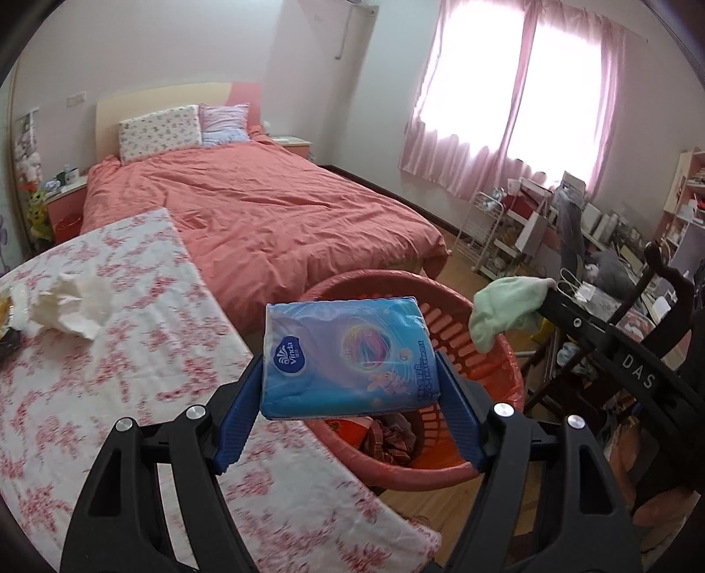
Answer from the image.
How much distance separates the camera from the spot at (x=503, y=78)? 145 centimetres
How far does the spot at (x=339, y=328) sit from the spot at (x=189, y=81)? 256 centimetres
Which is farther out, the spot at (x=339, y=328) or the spot at (x=473, y=214)? the spot at (x=473, y=214)
